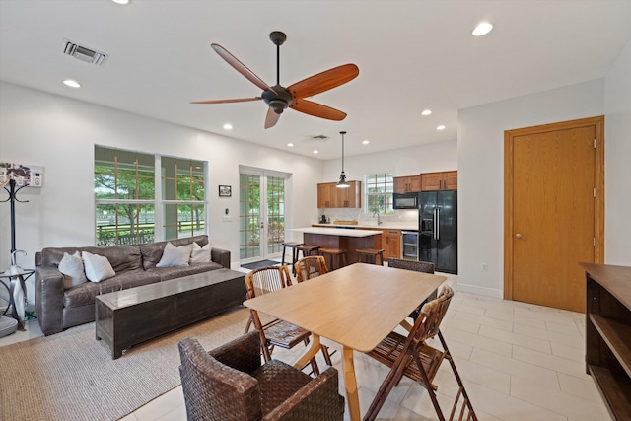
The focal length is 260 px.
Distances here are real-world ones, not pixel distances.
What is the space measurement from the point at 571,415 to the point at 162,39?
4.18m

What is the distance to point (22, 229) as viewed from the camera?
10.6ft

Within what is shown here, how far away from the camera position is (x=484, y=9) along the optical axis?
78.5 inches

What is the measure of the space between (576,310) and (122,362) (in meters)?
4.98

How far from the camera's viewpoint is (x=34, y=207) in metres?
3.30

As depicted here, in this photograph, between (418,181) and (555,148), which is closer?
(555,148)

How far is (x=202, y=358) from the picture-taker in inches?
39.8

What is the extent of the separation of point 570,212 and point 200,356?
4.29 m

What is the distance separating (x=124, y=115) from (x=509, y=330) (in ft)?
19.2

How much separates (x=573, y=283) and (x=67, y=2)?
5.73 m

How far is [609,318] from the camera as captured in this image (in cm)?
199

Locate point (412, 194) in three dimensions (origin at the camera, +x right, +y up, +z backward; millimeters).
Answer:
(2262, 367, -6168)

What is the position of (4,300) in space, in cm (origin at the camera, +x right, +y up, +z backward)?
(-369, -106, -314)

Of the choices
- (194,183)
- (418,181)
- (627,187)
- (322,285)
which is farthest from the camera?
(418,181)

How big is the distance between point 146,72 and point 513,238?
5004 mm

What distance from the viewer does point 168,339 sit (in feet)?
8.79

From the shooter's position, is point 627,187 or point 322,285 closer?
point 322,285

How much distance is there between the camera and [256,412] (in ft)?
3.01

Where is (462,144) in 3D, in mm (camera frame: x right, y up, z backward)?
(2224, 997, -3996)

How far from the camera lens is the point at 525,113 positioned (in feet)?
11.6

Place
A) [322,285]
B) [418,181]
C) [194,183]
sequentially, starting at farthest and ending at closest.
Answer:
[418,181] → [194,183] → [322,285]

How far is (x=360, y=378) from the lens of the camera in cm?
207

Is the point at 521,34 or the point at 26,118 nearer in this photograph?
the point at 521,34
